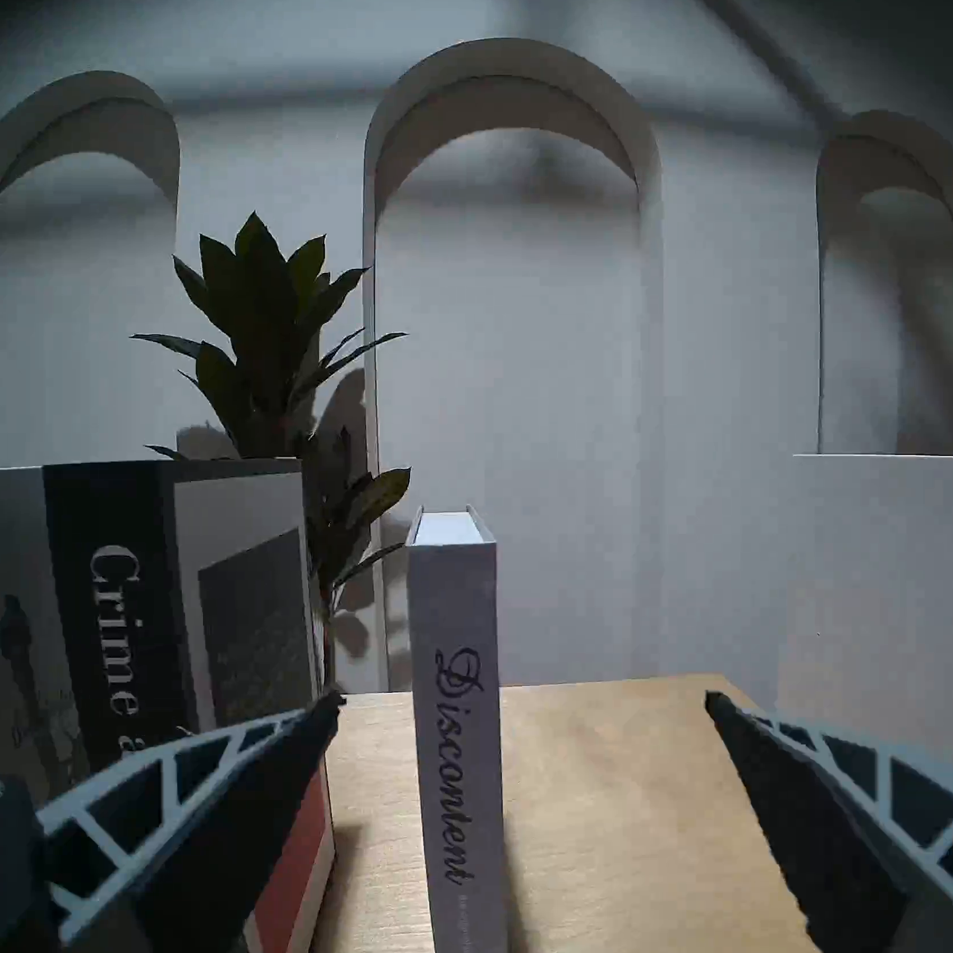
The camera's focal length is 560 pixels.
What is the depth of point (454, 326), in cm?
159.3
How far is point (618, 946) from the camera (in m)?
0.29
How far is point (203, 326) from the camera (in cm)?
136.8
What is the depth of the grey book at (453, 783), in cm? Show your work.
Physical size ≈ 2.9 cm
Edge pixels: (420, 785), (501, 782)
Apparent size = √((501 - 420)² + (785 - 782)²) = 81 px
Distance = focal length × physical size / apparent size = 560 × 2.9 / 81 = 20.0 cm
